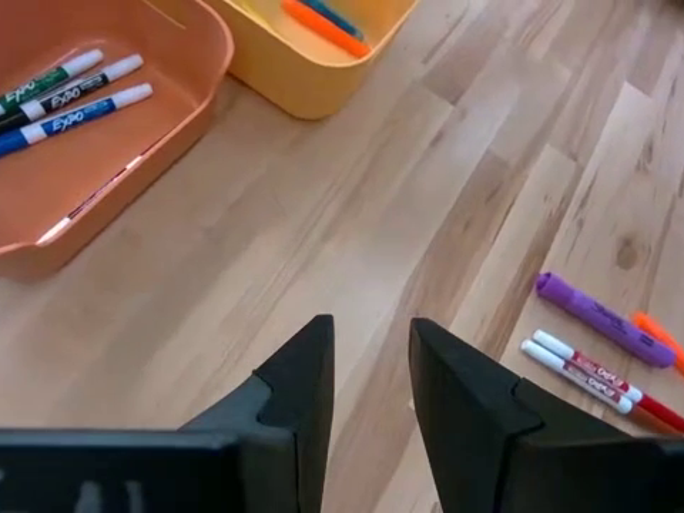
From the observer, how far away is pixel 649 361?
1.183 feet

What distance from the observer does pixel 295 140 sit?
36.1cm

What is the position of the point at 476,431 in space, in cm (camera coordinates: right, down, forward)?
(2.0, 2.6, 6.9)

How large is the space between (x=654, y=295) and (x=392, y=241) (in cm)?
23.8

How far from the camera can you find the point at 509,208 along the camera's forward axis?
1.276ft

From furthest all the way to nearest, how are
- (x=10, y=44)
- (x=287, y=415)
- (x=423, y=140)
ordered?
(x=423, y=140) → (x=10, y=44) → (x=287, y=415)

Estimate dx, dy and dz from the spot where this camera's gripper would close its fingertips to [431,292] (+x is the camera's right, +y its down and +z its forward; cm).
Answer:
(5.6, 0.7, 23.2)

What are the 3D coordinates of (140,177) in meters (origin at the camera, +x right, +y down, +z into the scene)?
(-0.126, -0.050, 0.288)

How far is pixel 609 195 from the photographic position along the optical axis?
0.423 m

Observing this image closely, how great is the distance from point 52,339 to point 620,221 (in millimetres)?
454

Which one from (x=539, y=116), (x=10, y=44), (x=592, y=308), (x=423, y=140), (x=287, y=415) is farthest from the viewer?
(x=539, y=116)

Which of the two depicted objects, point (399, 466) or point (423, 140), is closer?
point (399, 466)

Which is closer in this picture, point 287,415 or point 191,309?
point 287,415

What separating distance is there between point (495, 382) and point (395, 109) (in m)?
0.357

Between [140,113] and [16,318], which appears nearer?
[16,318]

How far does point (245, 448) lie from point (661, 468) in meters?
0.033

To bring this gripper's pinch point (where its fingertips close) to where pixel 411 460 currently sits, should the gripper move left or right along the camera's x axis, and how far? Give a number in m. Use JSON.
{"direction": "right", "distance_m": 0.035}

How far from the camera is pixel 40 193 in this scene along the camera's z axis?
0.294 m

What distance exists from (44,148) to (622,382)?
0.442 meters

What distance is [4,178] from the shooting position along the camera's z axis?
0.291m

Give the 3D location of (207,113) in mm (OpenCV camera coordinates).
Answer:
(-90, -95, 306)

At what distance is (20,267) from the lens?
0.238 m

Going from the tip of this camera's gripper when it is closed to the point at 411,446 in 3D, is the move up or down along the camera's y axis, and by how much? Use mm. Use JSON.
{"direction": "down", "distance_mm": 103}

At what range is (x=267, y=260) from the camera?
0.320 m

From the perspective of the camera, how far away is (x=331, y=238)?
0.338m

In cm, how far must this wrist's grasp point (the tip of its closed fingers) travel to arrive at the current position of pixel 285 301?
20.8

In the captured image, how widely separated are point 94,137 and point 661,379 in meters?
0.463
